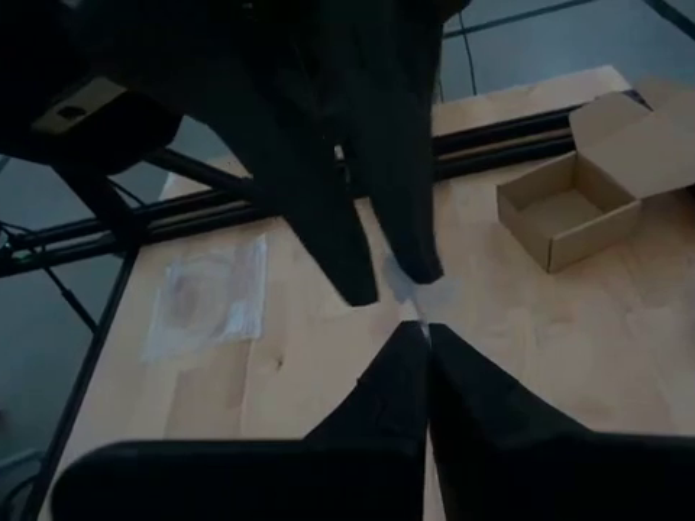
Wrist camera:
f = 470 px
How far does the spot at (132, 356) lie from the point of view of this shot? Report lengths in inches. 22.6 in
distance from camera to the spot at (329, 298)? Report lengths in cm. 54.8 cm
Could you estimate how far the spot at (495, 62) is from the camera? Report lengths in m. 2.121 m
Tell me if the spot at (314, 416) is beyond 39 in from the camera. No
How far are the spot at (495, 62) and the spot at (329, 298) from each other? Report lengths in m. 1.969 m
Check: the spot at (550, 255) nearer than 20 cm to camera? No
